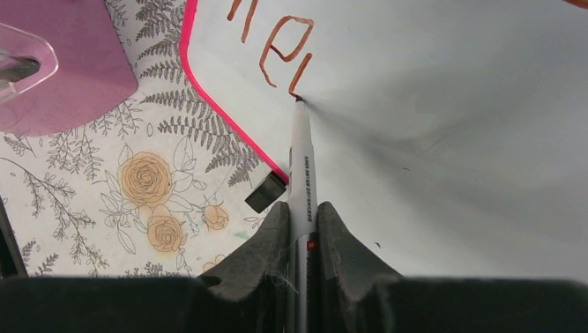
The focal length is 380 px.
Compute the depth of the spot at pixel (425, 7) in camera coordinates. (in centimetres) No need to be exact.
Looks like 12 cm.
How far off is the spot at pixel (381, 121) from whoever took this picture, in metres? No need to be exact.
Close to 0.17 m.
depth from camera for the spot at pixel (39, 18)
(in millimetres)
205 mm.
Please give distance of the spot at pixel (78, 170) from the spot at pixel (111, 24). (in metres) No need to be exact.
roughly 0.11 m
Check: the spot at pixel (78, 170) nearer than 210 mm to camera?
nope
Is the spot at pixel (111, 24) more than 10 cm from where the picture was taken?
yep
